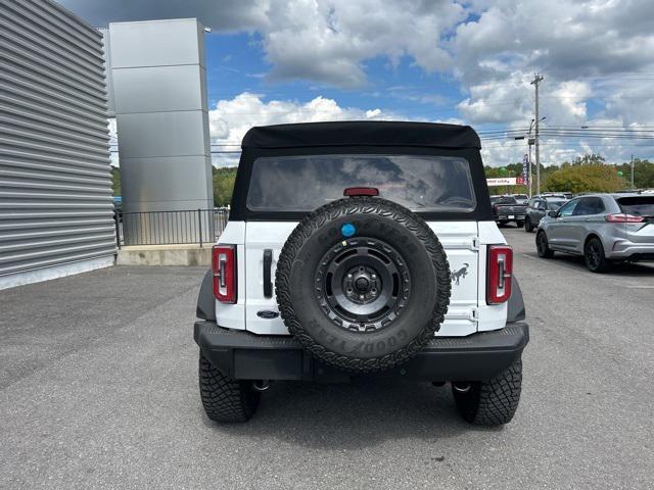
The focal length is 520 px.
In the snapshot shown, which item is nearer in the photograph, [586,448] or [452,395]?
[586,448]

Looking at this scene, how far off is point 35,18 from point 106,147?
3328mm

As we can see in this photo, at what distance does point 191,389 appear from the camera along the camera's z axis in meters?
4.20

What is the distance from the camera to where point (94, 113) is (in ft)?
39.9

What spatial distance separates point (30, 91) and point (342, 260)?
9544mm

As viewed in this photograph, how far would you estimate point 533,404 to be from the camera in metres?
3.84

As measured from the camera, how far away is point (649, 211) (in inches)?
389

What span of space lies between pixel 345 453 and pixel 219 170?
2076 inches

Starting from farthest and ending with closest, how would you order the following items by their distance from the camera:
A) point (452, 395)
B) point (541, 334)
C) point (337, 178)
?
point (541, 334), point (452, 395), point (337, 178)

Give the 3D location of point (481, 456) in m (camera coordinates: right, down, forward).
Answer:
(0.91, 1.25, 3.06)

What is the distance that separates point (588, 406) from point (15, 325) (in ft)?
21.1

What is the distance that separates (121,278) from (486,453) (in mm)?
9034

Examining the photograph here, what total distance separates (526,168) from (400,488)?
65843 millimetres

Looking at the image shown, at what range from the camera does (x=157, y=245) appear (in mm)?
13664

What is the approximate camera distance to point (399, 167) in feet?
10.6

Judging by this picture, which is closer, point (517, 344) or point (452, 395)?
point (517, 344)

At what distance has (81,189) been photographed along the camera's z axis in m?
11.5

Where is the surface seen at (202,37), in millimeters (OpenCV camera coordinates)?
(-3465, -5804, 14500)

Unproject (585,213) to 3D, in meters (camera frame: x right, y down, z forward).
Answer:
(5.59, -0.67, 11.25)

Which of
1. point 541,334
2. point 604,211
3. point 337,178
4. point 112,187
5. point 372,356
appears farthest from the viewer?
point 112,187

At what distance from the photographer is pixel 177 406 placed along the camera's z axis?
3850mm

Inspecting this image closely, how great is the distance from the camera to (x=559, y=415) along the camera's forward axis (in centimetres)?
362
